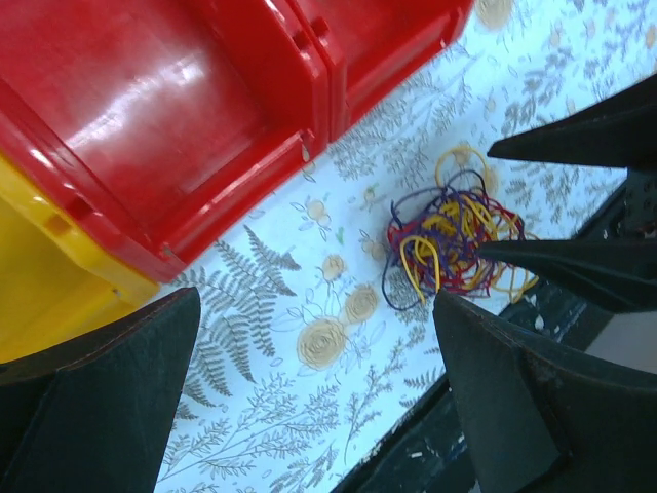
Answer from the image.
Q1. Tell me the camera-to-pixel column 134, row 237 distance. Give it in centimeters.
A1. about 17.1cm

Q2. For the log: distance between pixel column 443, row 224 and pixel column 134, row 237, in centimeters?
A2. about 19.8cm

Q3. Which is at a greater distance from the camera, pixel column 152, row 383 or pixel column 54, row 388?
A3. pixel column 152, row 383

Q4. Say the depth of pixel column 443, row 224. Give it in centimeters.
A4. about 28.0cm

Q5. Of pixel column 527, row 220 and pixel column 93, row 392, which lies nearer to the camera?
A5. pixel column 93, row 392

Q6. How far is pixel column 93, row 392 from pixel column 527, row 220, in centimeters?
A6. about 37.5cm

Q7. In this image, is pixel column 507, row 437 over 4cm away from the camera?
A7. yes

